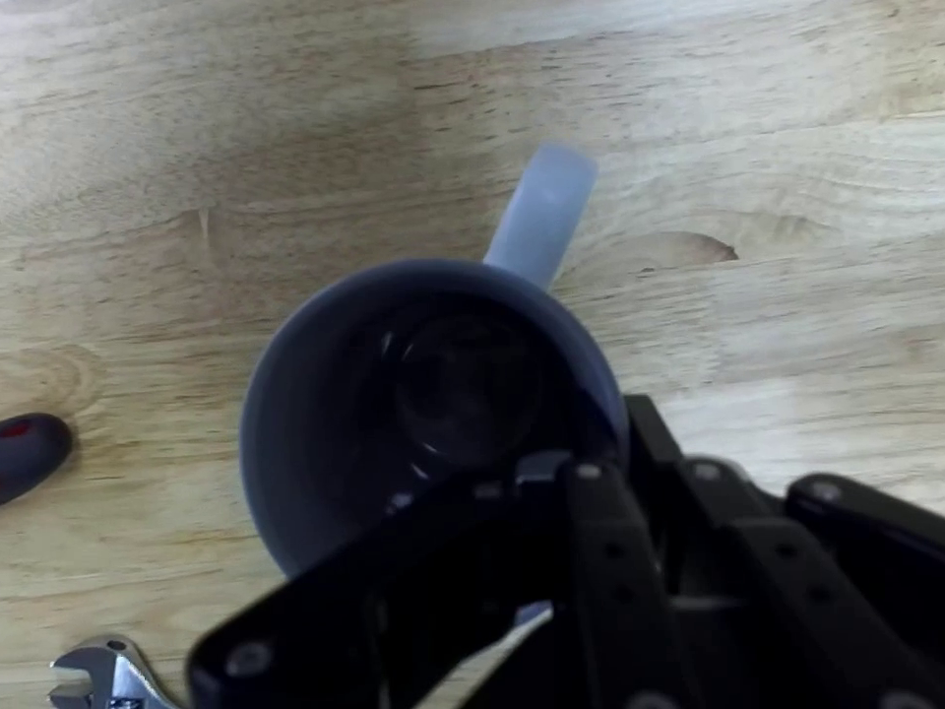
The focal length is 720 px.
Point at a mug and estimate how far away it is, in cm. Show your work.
Location: (280, 434)
Edge pixels: (240, 424), (570, 313)
Apparent span = sqrt((570 - 240)^2 + (424 - 313)^2) = 348 px
True span: about 7.5 cm
Depth = focal length * true span / apparent span = 720 * 7.5 / 348 = 15.5 cm
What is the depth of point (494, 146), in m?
0.306
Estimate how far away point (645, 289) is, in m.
0.303
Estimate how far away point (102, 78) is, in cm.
31.4
